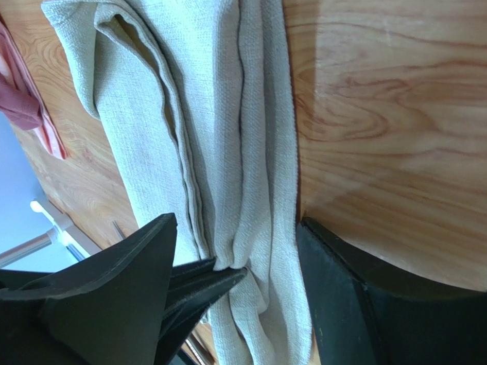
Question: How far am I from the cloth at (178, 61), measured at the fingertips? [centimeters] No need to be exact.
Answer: 8

